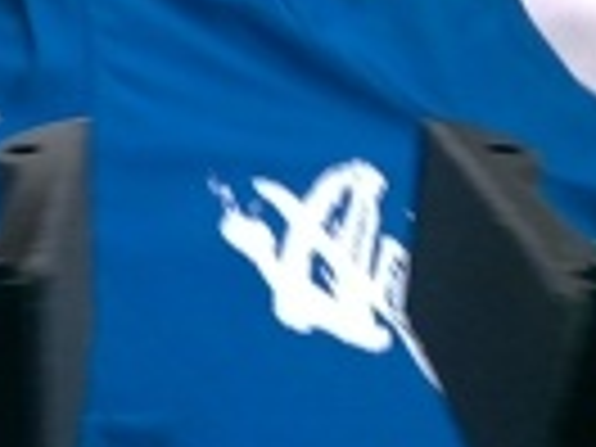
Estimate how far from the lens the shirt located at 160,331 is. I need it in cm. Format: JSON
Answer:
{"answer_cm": 20.1}
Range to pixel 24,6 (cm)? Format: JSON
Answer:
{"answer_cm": 23.4}
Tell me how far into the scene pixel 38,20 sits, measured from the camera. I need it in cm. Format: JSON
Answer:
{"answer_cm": 22.9}
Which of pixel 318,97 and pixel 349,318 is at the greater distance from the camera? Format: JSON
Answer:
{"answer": "pixel 318,97"}
